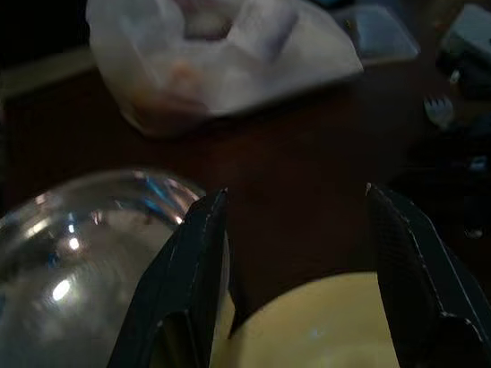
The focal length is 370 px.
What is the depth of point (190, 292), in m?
0.068
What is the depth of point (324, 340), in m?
0.211
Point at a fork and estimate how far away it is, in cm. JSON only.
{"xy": [439, 111], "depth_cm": 35.0}
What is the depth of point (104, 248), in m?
0.243
